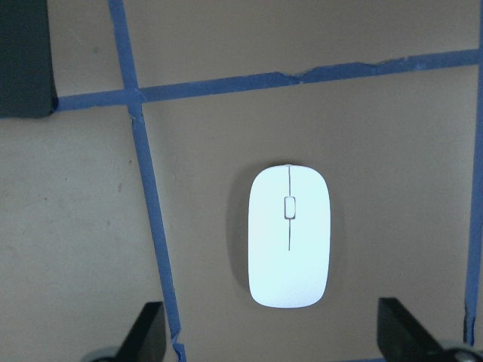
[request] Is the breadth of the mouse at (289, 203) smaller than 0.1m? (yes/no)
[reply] Yes
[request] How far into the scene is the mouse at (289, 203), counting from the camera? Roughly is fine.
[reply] 24cm
